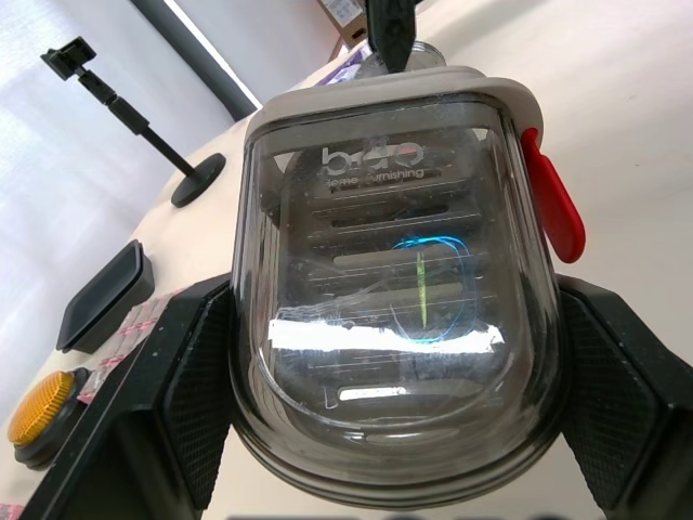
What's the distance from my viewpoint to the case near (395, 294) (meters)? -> about 0.083 m
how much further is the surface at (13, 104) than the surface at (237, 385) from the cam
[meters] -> about 0.610 m
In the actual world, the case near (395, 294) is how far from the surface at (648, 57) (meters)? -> about 0.241 m
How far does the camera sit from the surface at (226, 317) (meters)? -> about 0.086 m
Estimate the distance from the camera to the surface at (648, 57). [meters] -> about 0.226 m
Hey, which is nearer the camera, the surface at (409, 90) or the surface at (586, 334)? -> the surface at (586, 334)
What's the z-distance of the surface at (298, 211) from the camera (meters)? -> about 0.093 m
